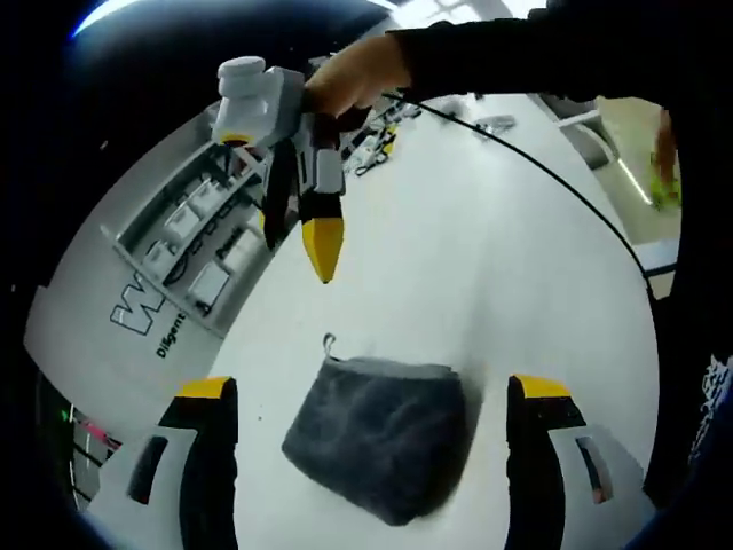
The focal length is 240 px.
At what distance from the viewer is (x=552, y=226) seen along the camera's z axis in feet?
0.860

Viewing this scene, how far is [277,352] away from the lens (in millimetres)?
516

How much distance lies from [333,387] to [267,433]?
0.788 ft

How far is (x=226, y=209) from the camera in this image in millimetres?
2503

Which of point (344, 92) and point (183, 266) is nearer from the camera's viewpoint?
point (344, 92)

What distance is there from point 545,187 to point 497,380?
0.314 m

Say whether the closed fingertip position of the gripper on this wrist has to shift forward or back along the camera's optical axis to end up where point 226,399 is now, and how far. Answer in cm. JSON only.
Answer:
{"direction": "back", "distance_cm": 4.8}

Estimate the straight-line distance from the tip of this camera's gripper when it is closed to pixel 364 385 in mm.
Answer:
139

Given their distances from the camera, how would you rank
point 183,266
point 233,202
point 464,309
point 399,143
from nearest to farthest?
point 464,309, point 399,143, point 183,266, point 233,202

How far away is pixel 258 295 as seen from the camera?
0.907 meters

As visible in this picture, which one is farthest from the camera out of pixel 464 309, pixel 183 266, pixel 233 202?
pixel 233 202

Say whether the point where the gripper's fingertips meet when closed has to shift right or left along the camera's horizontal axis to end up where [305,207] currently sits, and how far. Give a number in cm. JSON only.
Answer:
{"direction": "left", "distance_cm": 4.6}

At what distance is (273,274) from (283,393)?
614 mm

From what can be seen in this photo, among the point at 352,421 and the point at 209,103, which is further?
the point at 209,103

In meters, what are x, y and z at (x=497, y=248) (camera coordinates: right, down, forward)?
(0.179, -0.037, 0.310)

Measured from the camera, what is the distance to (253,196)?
276.9 cm

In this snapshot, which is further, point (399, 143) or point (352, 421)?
point (399, 143)

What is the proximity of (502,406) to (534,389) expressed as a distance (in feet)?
0.463

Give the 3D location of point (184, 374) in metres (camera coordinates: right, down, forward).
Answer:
(-1.938, 1.043, 1.838)

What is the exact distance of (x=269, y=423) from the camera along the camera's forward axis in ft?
1.221

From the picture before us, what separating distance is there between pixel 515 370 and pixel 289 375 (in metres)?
0.400

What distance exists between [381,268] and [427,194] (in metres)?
0.218

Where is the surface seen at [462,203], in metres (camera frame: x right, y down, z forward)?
(0.174, -0.134, 0.428)

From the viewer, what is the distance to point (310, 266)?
704mm

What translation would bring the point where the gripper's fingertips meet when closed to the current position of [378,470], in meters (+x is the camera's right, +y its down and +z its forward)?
(0.009, 0.118, 0.036)

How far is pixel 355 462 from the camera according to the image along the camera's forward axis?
0.579 feet

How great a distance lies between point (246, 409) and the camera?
1.471ft
